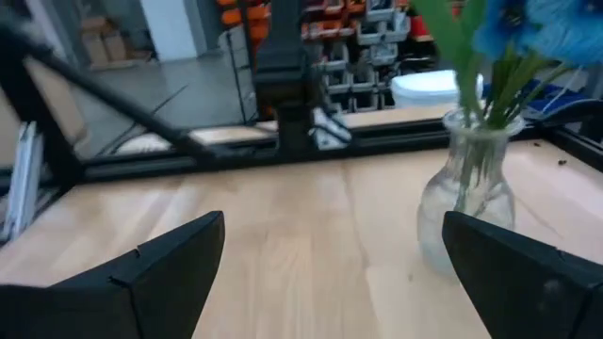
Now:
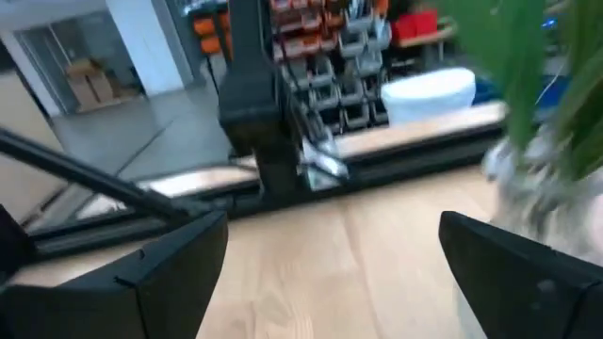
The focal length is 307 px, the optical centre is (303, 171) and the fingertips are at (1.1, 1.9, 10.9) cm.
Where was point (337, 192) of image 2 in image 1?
[340, 154]
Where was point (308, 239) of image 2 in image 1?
[312, 189]
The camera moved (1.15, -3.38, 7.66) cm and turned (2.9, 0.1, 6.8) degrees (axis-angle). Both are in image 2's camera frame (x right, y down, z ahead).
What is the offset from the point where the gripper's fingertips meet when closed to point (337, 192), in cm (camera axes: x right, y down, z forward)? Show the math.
In image 1: (340, 154)
Lens distortion: small
With the camera's turn undone = (340, 154) rotated by (-2.9, -0.1, -6.8) degrees = (338, 165)
Parallax in y = 165 - 192 = -27 px
Pixels from centre = 165 - 171 = -6 px
Depth = (focal length * move down - pixels from centre * move ahead) / parallax = (307 * (-3.38) - (-6) * 7.66) / (-27) = (-1037.66 - (-45.96)) / (-27) = -991.7 / (-27) = 36.7 cm
Right of the camera = (x - centre x) * depth / focal length = (337 - 303) * 36.7 / 307 = 4.1 cm
Down from the camera = (y - centre y) * depth / focal length = (192 - 171) * 36.7 / 307 = 2.5 cm
From the fingertips = (right, down, depth) - fingertips = (4.1, 2.5, 36.7) - (1.1, 1.9, 10.9) = (3.0, 0.6, 25.8) cm
Between the fingers? no
